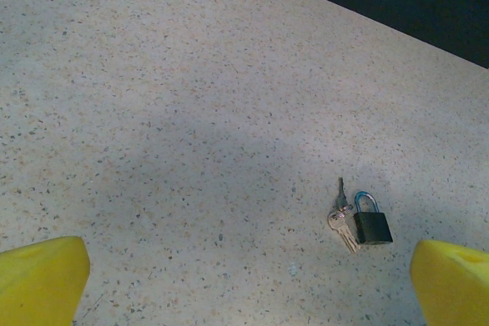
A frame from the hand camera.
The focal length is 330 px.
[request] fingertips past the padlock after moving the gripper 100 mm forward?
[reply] no
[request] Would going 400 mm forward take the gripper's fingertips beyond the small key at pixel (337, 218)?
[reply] yes
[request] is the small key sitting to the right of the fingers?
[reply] yes
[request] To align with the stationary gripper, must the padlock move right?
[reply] no
